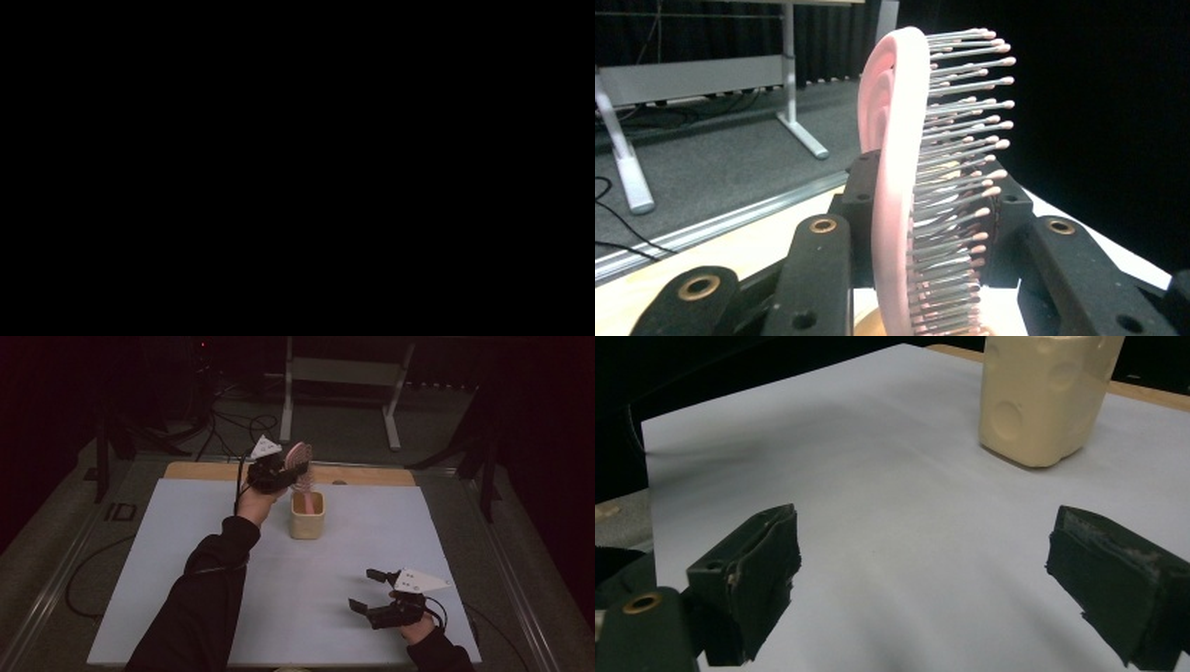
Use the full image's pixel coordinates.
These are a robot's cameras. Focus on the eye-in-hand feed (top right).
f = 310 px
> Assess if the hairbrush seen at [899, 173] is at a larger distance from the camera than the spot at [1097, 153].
No
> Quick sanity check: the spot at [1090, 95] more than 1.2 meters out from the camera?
No
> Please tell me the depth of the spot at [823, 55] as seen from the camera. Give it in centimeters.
219 centimeters
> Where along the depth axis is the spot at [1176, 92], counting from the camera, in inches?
25 inches
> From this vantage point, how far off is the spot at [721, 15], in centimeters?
154 centimeters
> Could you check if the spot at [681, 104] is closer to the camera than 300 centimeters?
Yes
